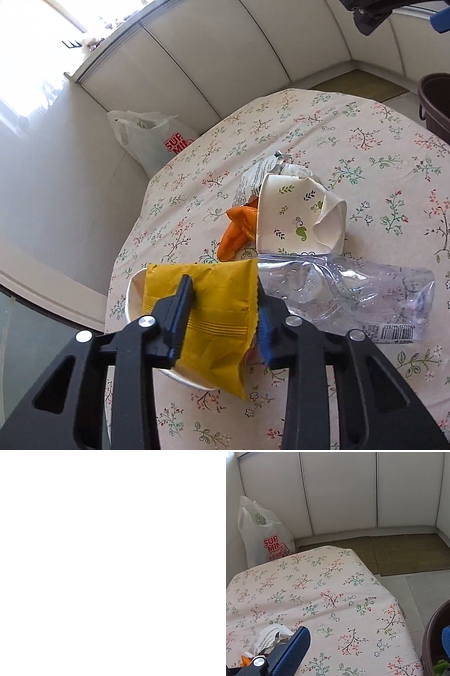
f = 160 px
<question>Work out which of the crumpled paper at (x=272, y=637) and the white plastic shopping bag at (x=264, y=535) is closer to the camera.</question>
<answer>The crumpled paper</answer>
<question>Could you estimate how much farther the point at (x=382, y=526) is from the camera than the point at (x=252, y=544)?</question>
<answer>7.0 inches</answer>
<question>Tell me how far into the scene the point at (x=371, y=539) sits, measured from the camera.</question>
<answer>40.8 inches</answer>
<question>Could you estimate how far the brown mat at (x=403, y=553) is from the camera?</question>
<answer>34.2 inches</answer>
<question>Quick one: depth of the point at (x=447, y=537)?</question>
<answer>31.2 inches</answer>
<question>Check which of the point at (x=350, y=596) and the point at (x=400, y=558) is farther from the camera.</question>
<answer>The point at (x=400, y=558)</answer>
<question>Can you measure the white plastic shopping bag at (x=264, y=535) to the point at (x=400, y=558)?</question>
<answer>29.8 inches</answer>
